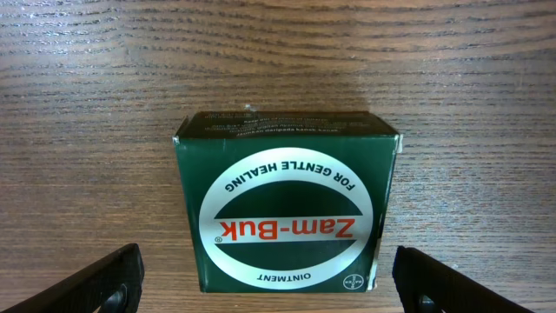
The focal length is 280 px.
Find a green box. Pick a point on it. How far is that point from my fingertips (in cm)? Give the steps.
Where the fingertips would meet: at (274, 259), depth ~ 9.5 cm
Green box: at (287, 170), depth ~ 8.4 cm
Forward = object depth - fingertip depth = 8.4 - 9.5 = -1.1 cm
Right of the fingertips ~ 0.4 cm
Down from the fingertips ~ -3.0 cm
Straight-line distance = sqrt(forward**2 + right**2 + down**2) = sqrt((-1.1)**2 + 0.4**2 + (-3.0)**2) = 3.2 cm
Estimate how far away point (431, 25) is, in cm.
9.3
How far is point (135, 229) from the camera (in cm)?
12.5
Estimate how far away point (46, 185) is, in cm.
11.6
